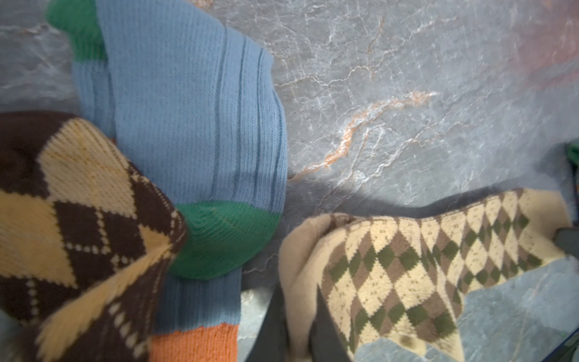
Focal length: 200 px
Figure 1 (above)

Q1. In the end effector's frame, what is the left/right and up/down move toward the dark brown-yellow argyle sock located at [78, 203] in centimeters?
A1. Left: 8.9 cm, up: 4.1 cm

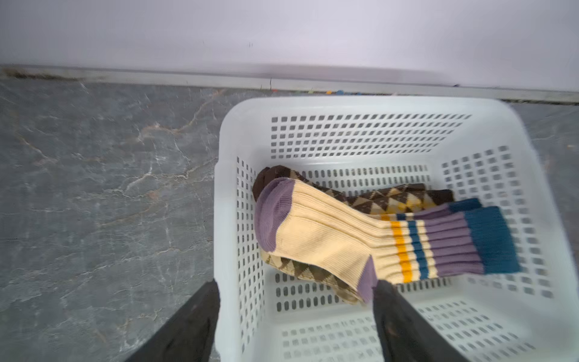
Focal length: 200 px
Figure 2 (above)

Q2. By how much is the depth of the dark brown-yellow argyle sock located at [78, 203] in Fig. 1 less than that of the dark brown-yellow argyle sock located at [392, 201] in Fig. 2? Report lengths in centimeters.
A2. 20.8 cm

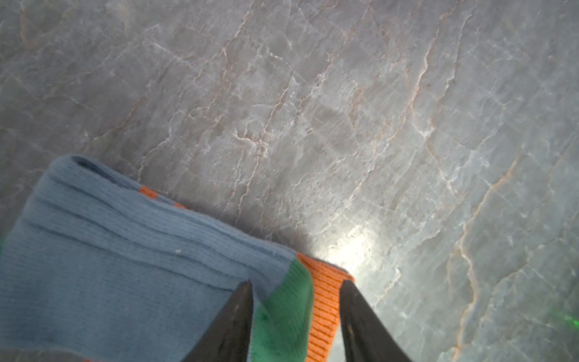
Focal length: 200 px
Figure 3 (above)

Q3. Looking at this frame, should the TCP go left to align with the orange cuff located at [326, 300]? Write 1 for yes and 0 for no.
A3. 0

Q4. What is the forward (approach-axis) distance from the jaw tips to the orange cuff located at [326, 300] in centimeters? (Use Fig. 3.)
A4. About 0.8 cm

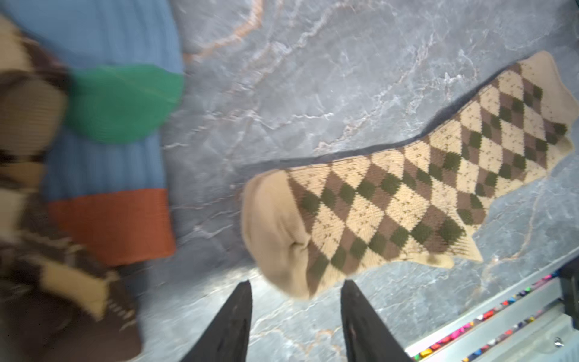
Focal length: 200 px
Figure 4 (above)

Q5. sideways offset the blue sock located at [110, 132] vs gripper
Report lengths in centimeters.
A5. Left: 10.1 cm

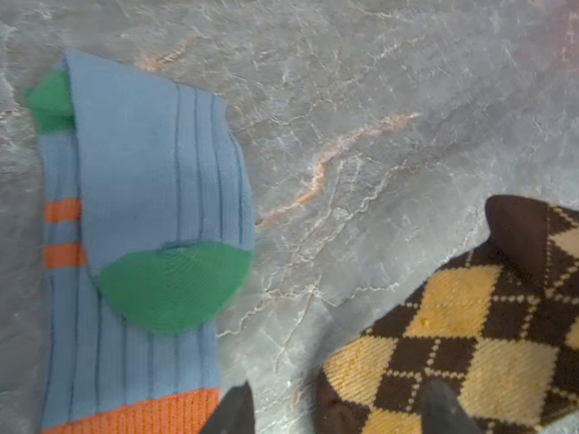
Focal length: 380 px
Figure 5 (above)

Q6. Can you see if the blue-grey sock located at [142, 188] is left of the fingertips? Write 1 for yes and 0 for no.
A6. 1

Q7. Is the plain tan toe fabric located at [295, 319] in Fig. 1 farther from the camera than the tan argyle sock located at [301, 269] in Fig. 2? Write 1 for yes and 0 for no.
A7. 0

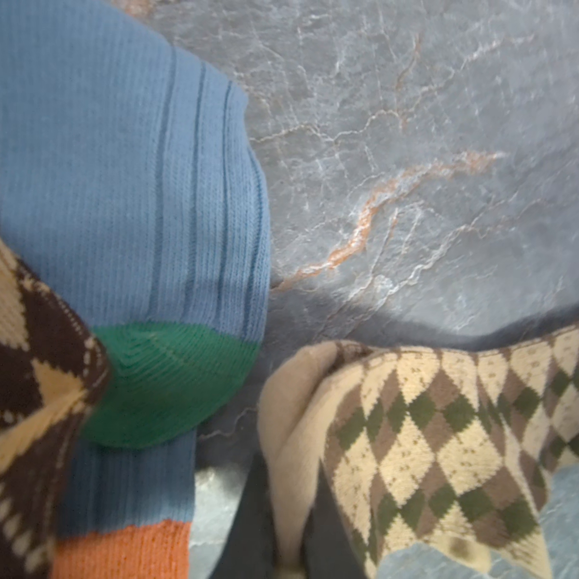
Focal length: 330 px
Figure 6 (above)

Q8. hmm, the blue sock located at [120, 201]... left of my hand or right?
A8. Left

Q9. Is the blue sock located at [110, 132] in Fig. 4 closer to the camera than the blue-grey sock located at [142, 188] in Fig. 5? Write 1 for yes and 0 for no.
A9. 1

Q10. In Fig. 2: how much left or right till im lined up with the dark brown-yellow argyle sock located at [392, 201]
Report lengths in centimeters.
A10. Right: 14.3 cm

